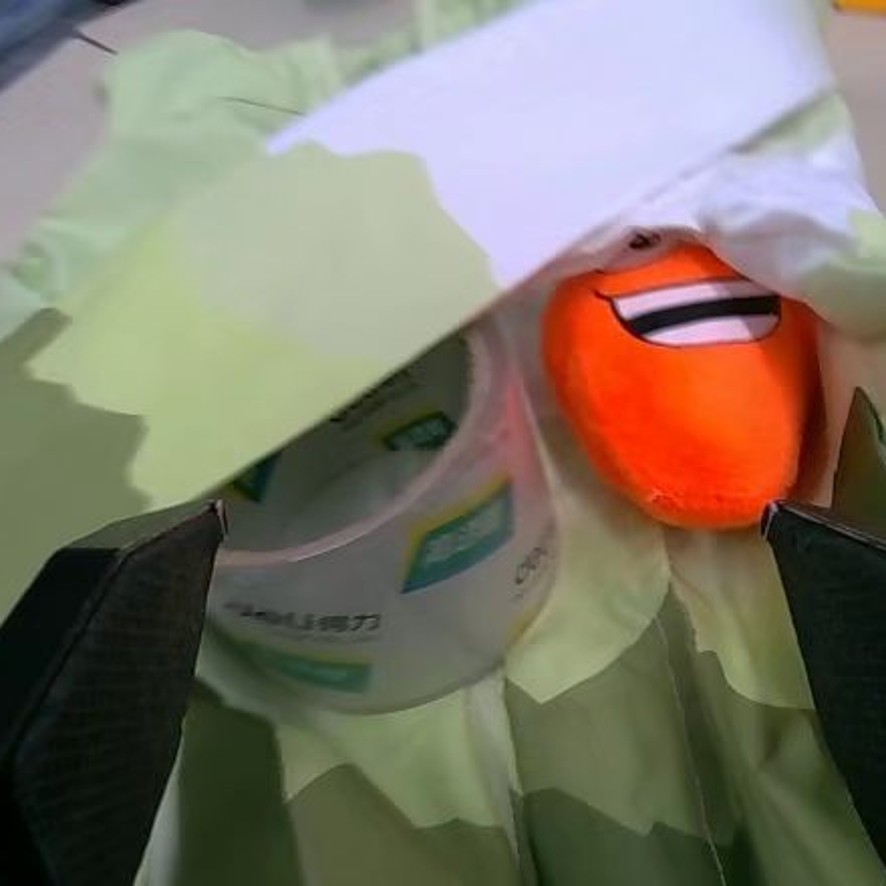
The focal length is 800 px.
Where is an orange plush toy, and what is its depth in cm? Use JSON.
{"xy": [685, 385], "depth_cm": 14.1}
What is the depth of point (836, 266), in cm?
12.7
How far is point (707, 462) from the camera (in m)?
0.139
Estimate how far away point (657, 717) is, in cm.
13.9
